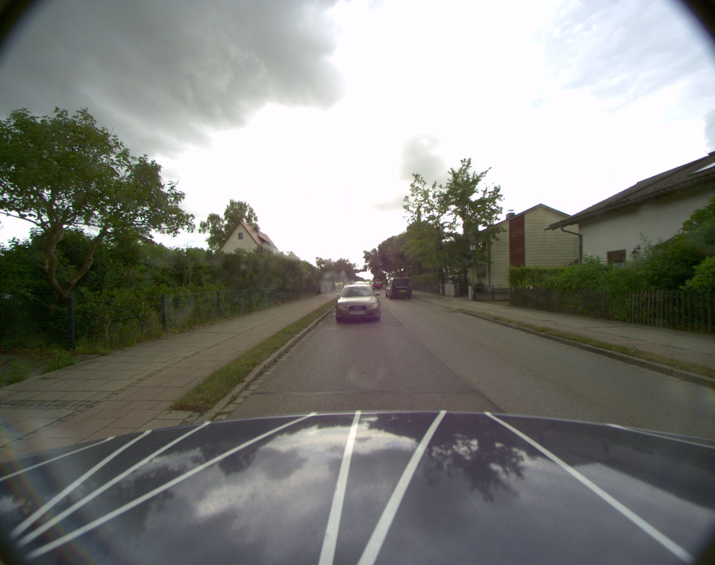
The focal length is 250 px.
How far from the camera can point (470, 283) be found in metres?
29.8

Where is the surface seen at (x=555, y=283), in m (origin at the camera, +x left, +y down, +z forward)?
(-8.22, -0.06, 10.52)

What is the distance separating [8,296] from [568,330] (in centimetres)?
1355

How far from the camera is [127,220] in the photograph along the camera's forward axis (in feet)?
17.9

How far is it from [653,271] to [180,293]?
14478 mm

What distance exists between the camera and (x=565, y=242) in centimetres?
2437

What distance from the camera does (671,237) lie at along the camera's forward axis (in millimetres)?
10119

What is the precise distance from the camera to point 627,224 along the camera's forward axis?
38.7 feet

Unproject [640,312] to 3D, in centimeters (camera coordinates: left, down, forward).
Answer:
(-805, 78, 717)

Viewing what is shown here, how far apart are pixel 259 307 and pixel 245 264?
7.38 ft

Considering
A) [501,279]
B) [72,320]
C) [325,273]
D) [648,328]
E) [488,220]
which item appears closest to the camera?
[72,320]

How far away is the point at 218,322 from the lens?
29.4ft

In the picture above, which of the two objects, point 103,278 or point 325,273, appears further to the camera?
point 325,273

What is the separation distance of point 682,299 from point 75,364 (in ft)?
43.2

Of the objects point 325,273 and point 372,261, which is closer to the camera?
point 325,273

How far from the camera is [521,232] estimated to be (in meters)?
24.6

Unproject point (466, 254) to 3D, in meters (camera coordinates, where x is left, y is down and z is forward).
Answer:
(-10.28, -2.94, 23.97)

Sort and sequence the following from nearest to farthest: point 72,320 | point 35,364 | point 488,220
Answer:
point 35,364, point 72,320, point 488,220

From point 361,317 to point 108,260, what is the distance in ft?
25.6

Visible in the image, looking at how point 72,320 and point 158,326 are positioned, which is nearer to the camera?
point 72,320

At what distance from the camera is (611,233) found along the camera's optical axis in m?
12.6

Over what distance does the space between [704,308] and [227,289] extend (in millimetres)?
14841

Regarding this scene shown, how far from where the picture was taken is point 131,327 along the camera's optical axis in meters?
5.81
